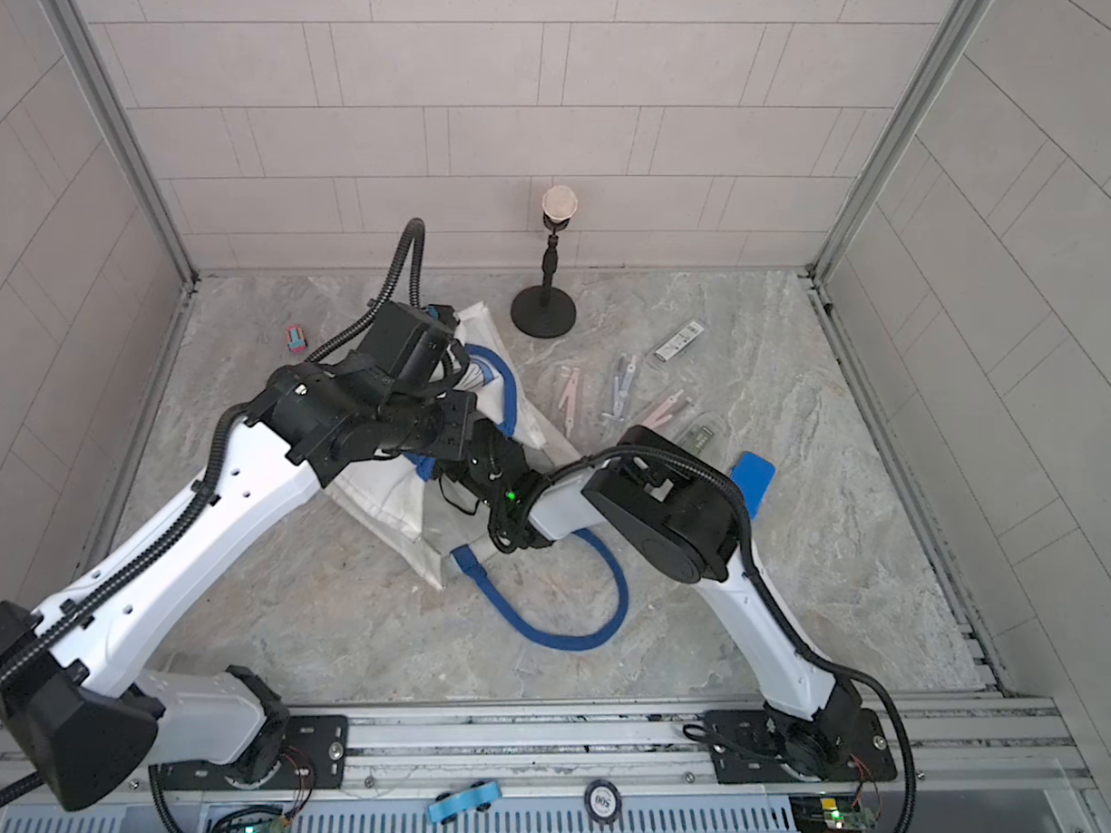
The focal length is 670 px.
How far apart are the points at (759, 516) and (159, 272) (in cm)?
103.3
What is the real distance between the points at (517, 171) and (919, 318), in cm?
65.5
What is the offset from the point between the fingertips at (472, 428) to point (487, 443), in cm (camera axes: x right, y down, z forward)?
1.7, 2.5, 5.3
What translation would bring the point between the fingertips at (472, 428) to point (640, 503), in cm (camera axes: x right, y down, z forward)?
15.1, 4.7, -12.9
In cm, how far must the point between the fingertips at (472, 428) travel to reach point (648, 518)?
21.6
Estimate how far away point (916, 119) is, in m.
0.991
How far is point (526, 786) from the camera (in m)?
0.729
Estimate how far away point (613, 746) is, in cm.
75.7
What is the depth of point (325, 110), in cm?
101.5
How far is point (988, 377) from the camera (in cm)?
87.3
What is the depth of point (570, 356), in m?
1.105
